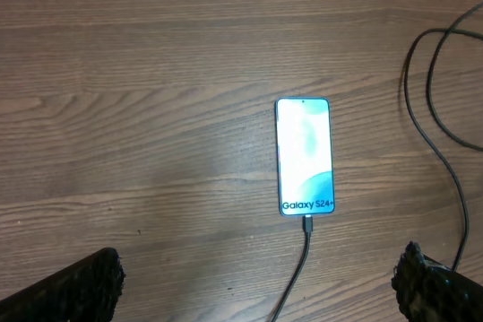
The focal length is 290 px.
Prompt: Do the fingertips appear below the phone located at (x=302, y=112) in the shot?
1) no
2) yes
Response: 2

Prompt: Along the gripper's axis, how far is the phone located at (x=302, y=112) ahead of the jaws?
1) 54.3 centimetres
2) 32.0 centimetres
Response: 2

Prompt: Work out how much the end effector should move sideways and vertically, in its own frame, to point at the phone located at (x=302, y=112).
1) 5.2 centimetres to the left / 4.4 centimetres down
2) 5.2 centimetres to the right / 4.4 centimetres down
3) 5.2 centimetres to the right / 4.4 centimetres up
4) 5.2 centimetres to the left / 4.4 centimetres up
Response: 2

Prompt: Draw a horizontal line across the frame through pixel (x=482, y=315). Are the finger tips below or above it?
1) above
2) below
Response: 1

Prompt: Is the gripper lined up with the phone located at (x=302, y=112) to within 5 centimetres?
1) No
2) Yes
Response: 1

